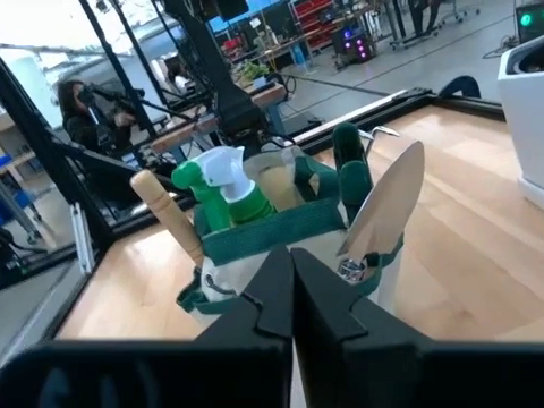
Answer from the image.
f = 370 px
- front-most of the wooden handle located at (169,215), the point at (39,180): wooden handle located at (169,215)
- lens-to-green sprayer located at (226,186) distance (metres): 0.244
- the metal trowel blade located at (384,210) range from camera (metres): 0.195
- the wooden handle located at (169,215) to the green sprayer located at (226,186) straight line (metres): 0.051
- the point at (392,105) to the point at (535,316) straight line (metres): 0.585
